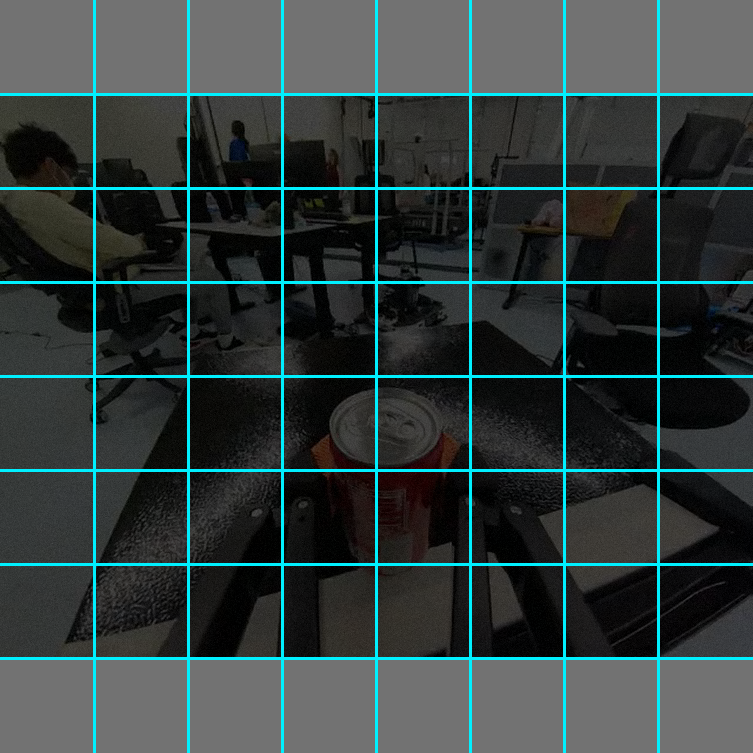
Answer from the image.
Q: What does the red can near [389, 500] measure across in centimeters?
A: 4.7 centimeters.
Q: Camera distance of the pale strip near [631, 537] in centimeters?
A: 19.5 centimeters.
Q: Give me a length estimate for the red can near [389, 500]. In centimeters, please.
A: 10.8 centimeters.
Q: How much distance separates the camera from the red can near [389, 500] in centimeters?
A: 12.6 centimeters.
